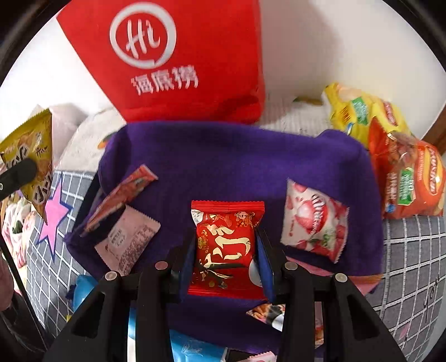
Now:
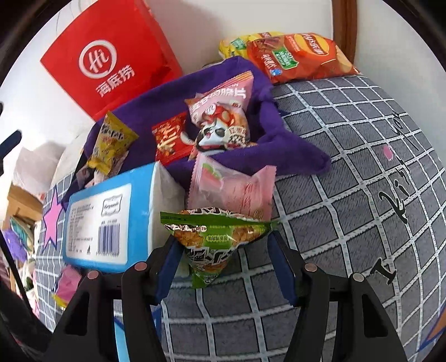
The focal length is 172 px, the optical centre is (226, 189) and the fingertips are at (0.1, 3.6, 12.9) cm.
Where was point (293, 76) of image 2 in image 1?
[399, 216]
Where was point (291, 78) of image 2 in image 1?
[396, 217]
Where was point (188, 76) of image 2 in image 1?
[282, 135]
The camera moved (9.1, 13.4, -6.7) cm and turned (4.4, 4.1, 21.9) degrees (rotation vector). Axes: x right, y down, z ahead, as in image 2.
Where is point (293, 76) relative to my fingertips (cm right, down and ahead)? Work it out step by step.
Same point in image 1: (399, 216)
Lens distortion: too large to triangulate
Depth ≈ 20.2 cm
Right of the camera ≈ 10.0 cm
Down from the camera ≈ -16.9 cm
Offset = (right, down, depth) - fingertips = (10.0, -16.9, 20.2) - (0.1, 3.6, 12.9) = (9.9, -20.5, 7.3) cm
Between the fingers? no
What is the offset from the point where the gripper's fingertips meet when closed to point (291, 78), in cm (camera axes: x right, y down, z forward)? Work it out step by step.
Same point in image 1: (396, 217)
Lens distortion: too large to triangulate
Depth ≈ 20.3 cm
Right of the camera ≈ 9.7 cm
Down from the camera ≈ -16.5 cm
Offset = (right, down, depth) - fingertips = (9.7, -16.5, 20.3) - (0.1, 3.6, 12.9) = (9.6, -20.1, 7.4) cm
Between the fingers? no
